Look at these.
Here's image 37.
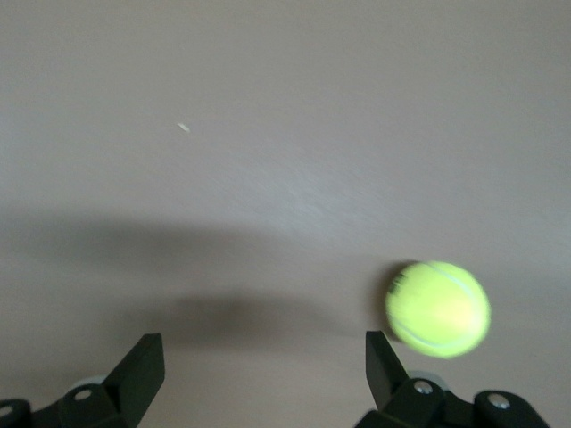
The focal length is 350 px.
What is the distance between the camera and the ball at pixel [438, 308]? 226 millimetres
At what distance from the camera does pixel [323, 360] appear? 270 millimetres
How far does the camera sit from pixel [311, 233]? 271 millimetres
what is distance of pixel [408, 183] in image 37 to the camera 280 millimetres
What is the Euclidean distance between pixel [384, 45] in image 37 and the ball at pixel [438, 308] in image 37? 208 millimetres
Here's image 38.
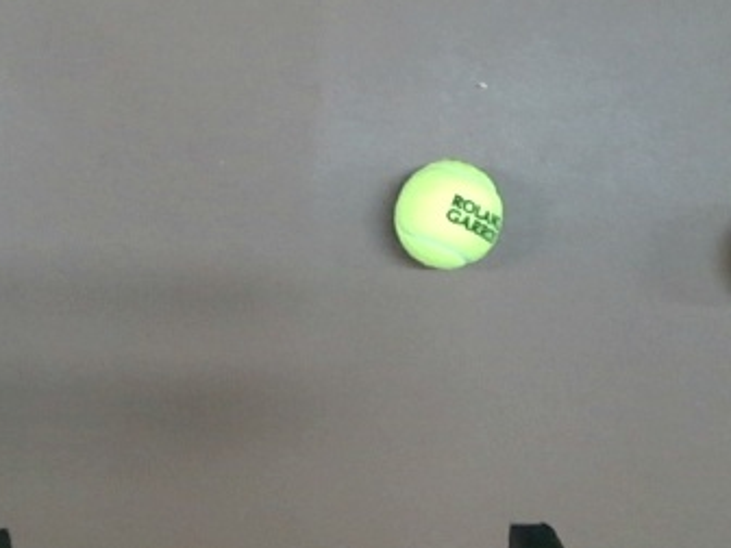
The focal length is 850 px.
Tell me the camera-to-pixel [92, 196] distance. 569 millimetres
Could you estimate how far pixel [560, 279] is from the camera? 576 millimetres
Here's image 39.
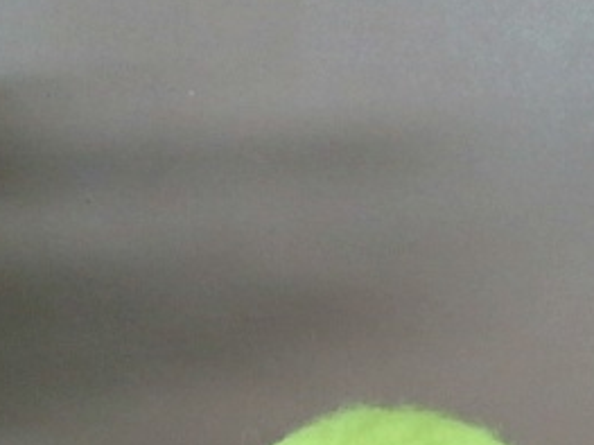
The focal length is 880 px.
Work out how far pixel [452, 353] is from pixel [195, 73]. 218 millimetres
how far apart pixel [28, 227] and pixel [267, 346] 156 millimetres
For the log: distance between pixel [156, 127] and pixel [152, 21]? 59 millimetres
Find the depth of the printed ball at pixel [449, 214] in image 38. 512 millimetres
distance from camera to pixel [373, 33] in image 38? 560 millimetres
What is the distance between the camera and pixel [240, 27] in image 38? 559 millimetres
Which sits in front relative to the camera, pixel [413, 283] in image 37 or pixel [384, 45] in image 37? pixel [413, 283] in image 37
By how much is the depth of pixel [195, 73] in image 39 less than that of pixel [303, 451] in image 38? 78 millimetres
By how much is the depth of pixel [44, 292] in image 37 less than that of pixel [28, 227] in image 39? 297 millimetres
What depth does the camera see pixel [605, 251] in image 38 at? 574 millimetres
